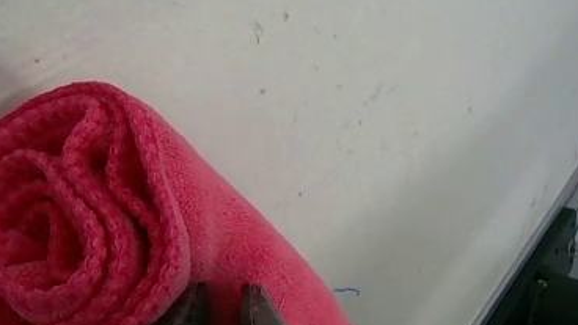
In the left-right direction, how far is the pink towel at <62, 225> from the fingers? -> Roughly 3.2 cm left.
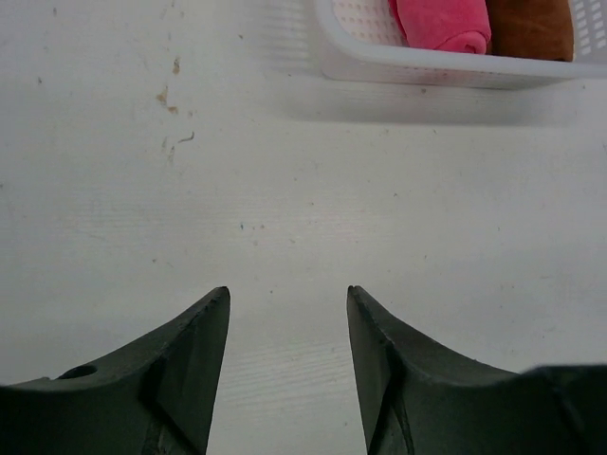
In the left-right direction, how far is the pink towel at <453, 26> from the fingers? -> Roughly 13.7 cm right.
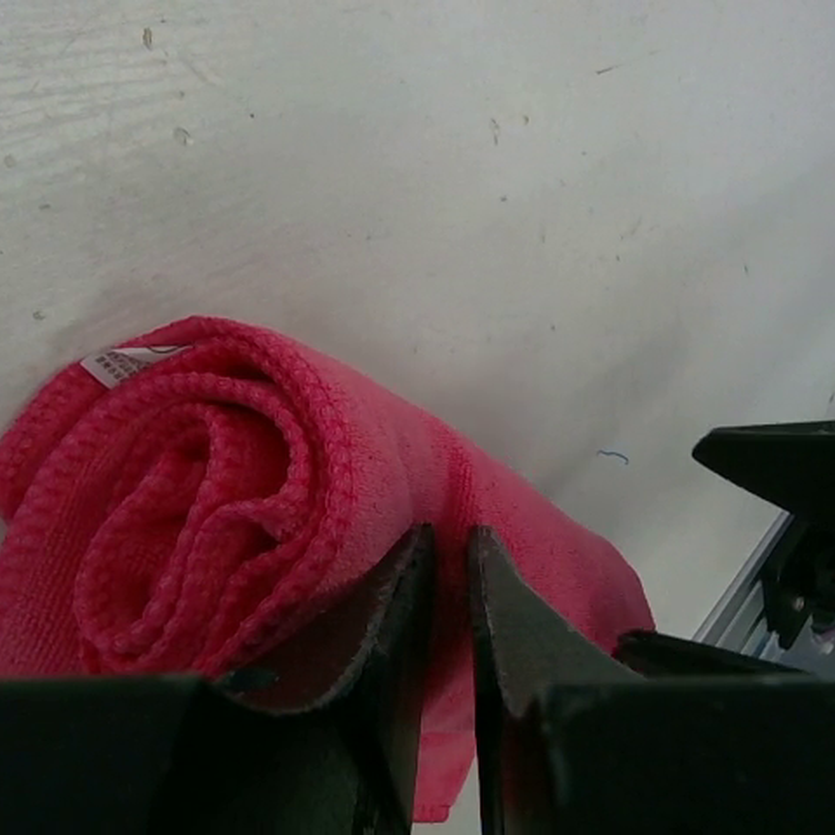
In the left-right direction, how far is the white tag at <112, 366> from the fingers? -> Roughly 6.6 cm left.
